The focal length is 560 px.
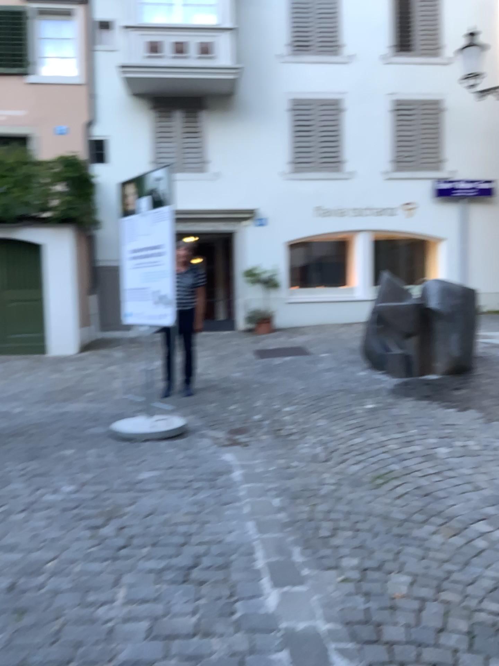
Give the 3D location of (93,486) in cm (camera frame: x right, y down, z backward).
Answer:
(-100, 104, -363)

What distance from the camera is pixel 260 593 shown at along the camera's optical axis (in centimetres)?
236

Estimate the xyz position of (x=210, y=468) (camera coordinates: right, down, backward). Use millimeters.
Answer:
(-269, 1009, -3971)

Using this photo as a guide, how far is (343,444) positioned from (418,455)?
1.97 ft

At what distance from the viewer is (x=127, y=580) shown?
247 centimetres

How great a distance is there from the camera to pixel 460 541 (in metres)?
2.75

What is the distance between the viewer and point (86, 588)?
2.42 metres

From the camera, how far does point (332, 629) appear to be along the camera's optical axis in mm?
2098

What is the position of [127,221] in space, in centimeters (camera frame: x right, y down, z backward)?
(-106, -91, -491)

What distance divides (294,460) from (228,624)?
77.9 inches

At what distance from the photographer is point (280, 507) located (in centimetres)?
326

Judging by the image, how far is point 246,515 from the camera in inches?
124

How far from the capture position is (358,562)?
260 centimetres

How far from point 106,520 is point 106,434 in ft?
5.94

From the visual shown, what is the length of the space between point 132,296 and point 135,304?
72 mm

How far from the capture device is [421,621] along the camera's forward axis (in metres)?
2.12
